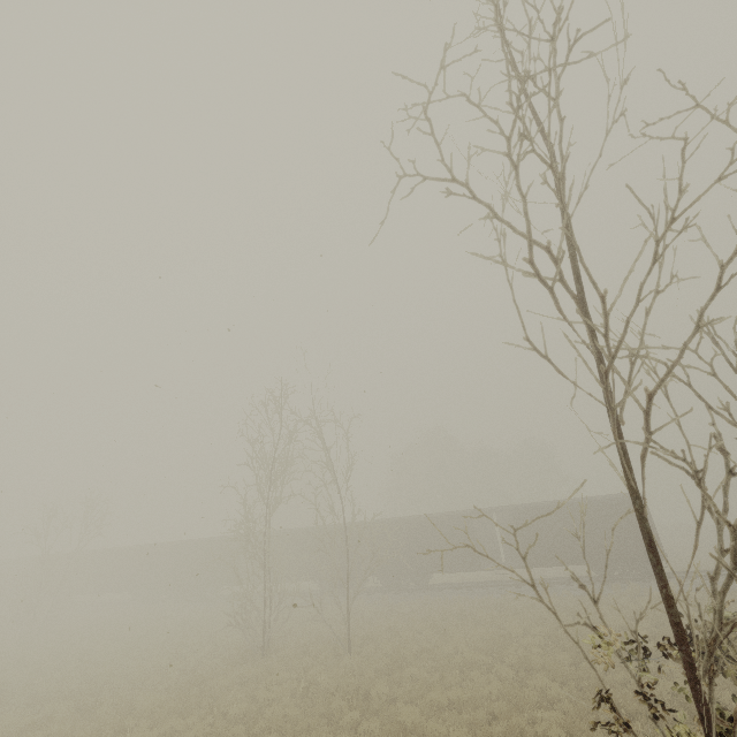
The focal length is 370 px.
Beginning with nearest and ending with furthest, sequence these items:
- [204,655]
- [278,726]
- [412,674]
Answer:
[278,726] < [412,674] < [204,655]

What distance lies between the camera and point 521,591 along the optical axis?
23484mm

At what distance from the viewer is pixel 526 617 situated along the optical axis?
18125 millimetres

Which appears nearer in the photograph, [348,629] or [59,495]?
[348,629]

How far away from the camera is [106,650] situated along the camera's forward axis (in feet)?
65.3

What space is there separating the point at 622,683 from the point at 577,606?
974cm

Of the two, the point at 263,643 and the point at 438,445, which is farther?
the point at 438,445

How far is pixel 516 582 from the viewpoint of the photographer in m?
25.7

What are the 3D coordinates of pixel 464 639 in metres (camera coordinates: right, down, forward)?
(4.08, 11.49, 15.62)

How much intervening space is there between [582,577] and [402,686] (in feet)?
59.4

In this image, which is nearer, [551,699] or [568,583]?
[551,699]

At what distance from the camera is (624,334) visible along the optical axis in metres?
3.09

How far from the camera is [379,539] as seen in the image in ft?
90.9

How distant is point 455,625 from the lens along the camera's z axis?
60.2 ft

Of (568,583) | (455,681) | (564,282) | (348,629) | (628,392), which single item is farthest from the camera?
(568,583)

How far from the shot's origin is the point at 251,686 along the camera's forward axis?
13.0 m

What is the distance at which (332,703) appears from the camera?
10.7m

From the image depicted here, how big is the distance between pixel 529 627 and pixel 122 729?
15129mm

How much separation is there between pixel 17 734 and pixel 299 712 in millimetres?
8903
